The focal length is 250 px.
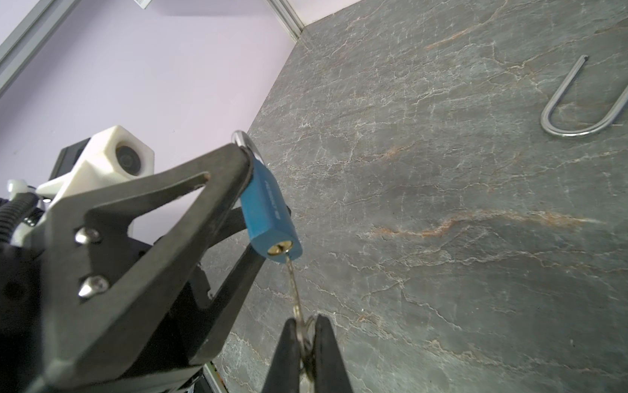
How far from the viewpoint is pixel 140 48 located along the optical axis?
499 millimetres

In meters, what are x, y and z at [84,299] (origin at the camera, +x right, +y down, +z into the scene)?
(-0.072, 0.030, 0.078)

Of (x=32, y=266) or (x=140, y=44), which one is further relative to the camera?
(x=140, y=44)

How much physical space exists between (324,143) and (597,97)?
298 mm

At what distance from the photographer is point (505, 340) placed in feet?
0.633

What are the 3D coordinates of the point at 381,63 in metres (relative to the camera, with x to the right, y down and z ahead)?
(0.111, -0.207, 0.418)

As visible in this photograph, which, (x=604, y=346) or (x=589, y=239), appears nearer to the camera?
(x=604, y=346)

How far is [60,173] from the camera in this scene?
5.70 inches

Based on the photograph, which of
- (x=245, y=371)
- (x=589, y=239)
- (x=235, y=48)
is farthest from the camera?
(x=235, y=48)

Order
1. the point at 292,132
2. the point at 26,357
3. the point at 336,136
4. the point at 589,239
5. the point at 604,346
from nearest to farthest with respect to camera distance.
the point at 26,357
the point at 604,346
the point at 589,239
the point at 336,136
the point at 292,132

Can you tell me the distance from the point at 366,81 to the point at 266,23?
42.8cm

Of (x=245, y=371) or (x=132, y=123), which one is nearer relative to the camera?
(x=245, y=371)

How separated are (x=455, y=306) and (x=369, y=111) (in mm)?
268

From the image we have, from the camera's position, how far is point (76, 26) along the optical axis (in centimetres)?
43.3

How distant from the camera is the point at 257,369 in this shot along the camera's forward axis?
1.022ft

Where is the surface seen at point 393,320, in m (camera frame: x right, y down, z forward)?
(0.074, 0.108, 0.243)

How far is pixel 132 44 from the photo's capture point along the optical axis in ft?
1.605

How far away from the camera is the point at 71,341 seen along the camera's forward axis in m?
0.070

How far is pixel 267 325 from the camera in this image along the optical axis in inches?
13.05

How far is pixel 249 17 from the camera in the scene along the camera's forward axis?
0.643 meters

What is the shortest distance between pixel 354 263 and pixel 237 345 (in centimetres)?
20.0

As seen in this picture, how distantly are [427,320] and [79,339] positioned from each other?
236mm

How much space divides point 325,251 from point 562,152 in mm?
242
